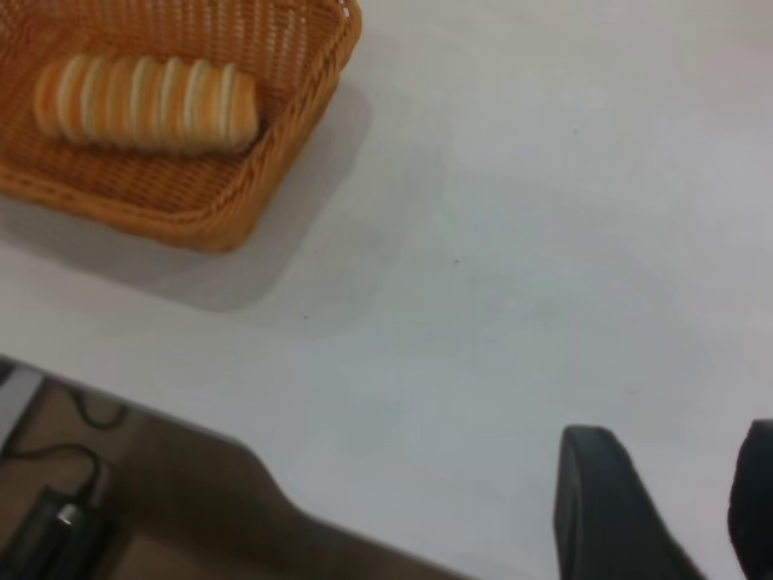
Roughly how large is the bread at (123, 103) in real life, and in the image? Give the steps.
Actual size ~ 13.6 cm
Edge pixels: (34, 100), (257, 109)
Size in pixels = sqrt((257 - 34)**2 + (109 - 100)**2) = 223 px
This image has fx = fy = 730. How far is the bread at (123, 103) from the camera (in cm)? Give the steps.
Distance from the camera = focal length * actual size / size in pixels = 730 * 13.6 / 223 = 44.5 cm
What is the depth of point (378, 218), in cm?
47.2
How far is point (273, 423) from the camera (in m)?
0.41
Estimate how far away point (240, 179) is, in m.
0.38
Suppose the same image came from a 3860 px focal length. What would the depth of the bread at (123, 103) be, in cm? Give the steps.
Distance from the camera = focal length * actual size / size in pixels = 3860 * 13.6 / 223 = 235.4 cm
